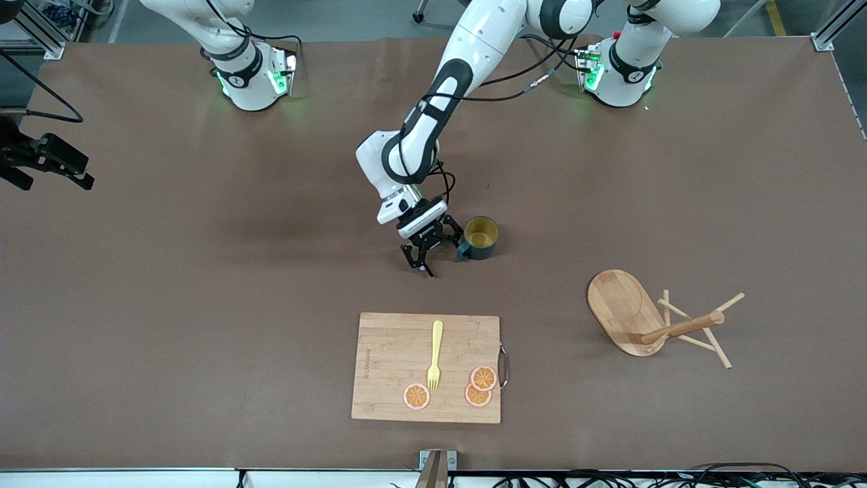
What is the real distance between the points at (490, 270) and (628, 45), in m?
0.657
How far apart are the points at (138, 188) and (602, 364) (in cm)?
127.2
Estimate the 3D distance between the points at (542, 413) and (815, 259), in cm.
79.0
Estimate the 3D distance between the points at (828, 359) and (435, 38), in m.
1.300
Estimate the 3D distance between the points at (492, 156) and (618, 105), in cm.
39.9
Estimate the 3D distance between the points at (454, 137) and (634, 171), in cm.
49.5
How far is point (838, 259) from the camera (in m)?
1.094
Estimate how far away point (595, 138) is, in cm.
124.0
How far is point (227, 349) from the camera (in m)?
1.053
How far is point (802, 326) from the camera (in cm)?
104.4
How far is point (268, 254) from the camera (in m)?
1.137
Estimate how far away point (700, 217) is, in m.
1.154
